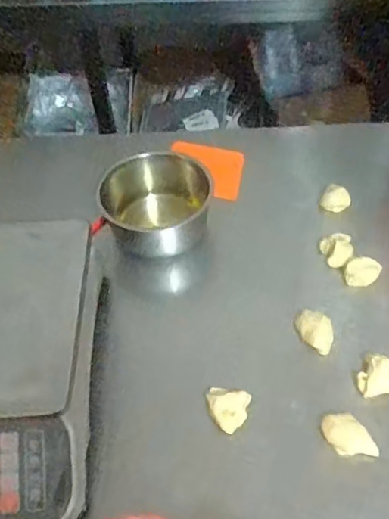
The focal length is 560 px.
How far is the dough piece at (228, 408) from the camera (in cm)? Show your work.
Endpoints: (228, 389), (228, 435)
Actual size ≈ 4.6 cm
Size in the image = 435 - 389 = 46 px
Depth = focal length × actual size / size in the image = 560 × 4.6 / 46 = 56.0 cm
